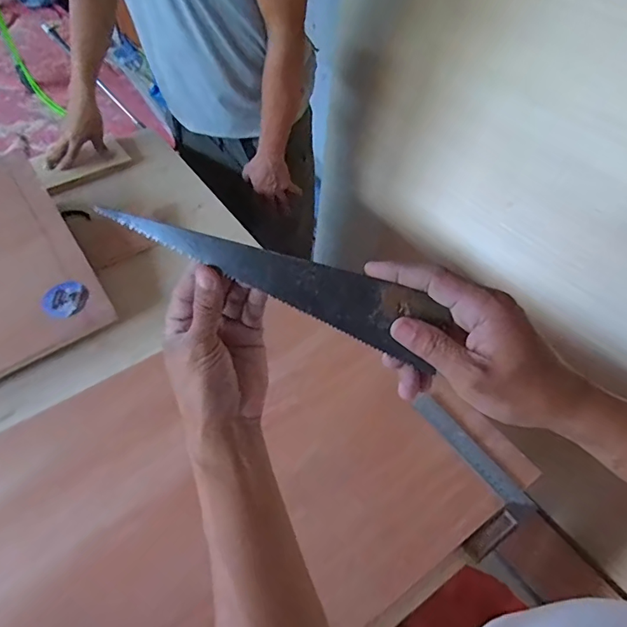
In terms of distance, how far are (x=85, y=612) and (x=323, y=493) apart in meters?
0.330

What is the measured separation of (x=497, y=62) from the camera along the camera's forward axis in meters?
0.909

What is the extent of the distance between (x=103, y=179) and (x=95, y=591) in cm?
82.4

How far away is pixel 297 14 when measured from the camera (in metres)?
0.837

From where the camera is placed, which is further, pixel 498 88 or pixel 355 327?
pixel 498 88

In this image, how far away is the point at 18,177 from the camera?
86.6 centimetres

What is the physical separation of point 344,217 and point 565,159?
729 millimetres

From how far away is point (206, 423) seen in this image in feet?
1.084

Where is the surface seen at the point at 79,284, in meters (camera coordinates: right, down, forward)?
(-0.396, -0.049, 0.795)

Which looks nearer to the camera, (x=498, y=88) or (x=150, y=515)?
(x=150, y=515)

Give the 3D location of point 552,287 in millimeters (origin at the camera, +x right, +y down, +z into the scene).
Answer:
(512, -55, 1003)

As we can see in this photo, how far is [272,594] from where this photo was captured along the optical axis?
30.5 cm

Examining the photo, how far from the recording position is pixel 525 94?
0.893 meters

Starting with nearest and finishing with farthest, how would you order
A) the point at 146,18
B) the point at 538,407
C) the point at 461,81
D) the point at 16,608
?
the point at 538,407, the point at 16,608, the point at 146,18, the point at 461,81

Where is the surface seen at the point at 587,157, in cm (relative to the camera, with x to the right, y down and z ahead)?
(50.1, -28.6, 85.8)

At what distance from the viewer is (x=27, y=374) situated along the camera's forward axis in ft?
2.390

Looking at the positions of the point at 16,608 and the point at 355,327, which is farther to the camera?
the point at 16,608

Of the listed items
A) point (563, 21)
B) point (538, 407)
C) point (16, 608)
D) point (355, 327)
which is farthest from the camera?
point (563, 21)

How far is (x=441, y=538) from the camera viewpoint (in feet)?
1.910

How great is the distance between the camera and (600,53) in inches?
30.25

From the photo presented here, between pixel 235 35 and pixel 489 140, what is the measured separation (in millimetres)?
563

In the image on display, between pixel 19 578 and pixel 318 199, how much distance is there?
1.222 metres

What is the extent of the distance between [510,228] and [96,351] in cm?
88.5
